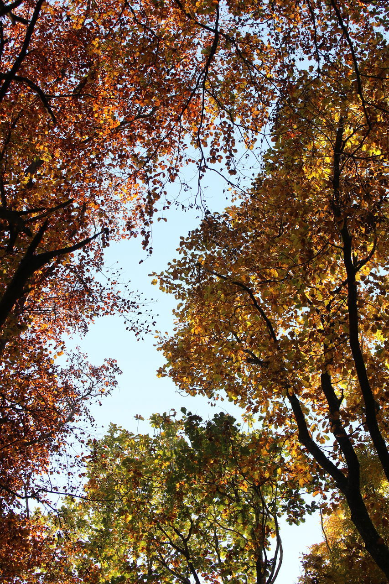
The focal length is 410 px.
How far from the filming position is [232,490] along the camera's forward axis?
10766 millimetres

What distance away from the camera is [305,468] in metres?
8.18

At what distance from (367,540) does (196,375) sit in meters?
5.69

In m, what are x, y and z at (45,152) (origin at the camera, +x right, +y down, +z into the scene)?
(-3.58, -3.35, 9.84)

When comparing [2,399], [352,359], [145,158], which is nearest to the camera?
[145,158]

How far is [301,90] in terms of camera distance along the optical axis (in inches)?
264

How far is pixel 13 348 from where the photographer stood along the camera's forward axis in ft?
29.2

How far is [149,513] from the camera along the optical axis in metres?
11.6

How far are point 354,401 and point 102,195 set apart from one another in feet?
25.9

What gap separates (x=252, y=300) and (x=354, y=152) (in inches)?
139

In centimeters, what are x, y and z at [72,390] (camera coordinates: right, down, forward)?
(-410, 332, 1374)

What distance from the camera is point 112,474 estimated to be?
41.5 feet

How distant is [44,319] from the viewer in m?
12.8

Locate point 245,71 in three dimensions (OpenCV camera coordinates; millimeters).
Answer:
(851, -3701, 6883)

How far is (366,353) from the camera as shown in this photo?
9000mm

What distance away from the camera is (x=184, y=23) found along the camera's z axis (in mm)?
7504

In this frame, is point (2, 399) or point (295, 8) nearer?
point (295, 8)

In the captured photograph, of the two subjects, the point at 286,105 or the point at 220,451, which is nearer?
the point at 286,105

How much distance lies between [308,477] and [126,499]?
574cm

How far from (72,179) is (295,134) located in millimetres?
4973

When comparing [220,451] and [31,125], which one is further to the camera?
[220,451]

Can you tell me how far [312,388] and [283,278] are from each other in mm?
3378

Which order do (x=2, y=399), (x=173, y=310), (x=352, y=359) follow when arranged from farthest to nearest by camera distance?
(x=173, y=310) → (x=2, y=399) → (x=352, y=359)
